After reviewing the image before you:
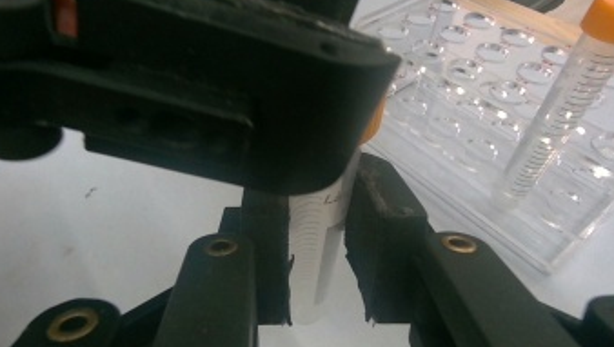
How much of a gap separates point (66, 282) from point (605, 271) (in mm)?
277

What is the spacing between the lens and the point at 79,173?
0.785 ft

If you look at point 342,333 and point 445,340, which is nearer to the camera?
point 445,340

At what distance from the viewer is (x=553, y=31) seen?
41.0 cm

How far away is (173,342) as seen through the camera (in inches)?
2.29

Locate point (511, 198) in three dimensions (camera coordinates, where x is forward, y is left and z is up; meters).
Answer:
(0.208, -0.105, -0.013)

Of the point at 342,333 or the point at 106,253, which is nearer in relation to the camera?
the point at 342,333

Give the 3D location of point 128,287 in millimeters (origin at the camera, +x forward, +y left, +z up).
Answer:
(191, 90, -57)

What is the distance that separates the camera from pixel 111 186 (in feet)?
0.767

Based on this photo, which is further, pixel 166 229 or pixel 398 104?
pixel 398 104

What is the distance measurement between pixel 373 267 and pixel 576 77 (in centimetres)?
12.4

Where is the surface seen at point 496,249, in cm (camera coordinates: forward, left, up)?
(21.5, -10.2, -4.1)

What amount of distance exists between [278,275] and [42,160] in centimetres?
22.6

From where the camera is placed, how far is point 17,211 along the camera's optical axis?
218mm

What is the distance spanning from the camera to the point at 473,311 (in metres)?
0.066

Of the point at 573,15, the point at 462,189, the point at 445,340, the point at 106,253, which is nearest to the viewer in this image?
the point at 445,340

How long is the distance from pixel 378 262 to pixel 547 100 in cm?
12.7

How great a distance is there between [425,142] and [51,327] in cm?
21.0

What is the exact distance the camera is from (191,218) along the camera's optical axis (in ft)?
0.724

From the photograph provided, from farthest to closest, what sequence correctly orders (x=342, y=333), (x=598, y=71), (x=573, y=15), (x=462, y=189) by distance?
(x=573, y=15) > (x=462, y=189) > (x=342, y=333) > (x=598, y=71)

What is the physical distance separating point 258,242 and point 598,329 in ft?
0.213

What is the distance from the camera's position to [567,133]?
0.173m

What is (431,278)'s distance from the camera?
81mm
